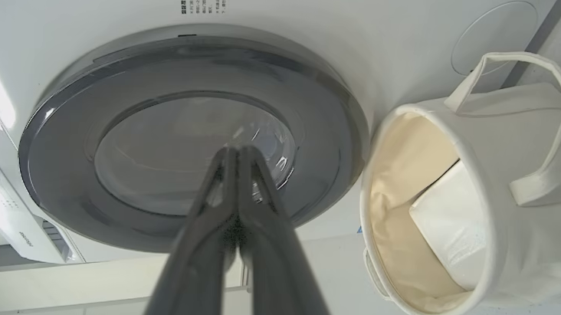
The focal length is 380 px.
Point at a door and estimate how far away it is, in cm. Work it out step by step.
Location: (57, 165)
Edges: (22, 175), (357, 104)
Span in pixels = sqrt((357 - 22)^2 + (175 - 104)^2) = 342 px
Actual span ≈ 43.8 cm
Distance = focal length * actual span / span in pixels = 380 * 43.8 / 342 = 48.7 cm
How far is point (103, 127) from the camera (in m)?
0.47
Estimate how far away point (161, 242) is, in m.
0.66
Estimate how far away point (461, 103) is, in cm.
42.0
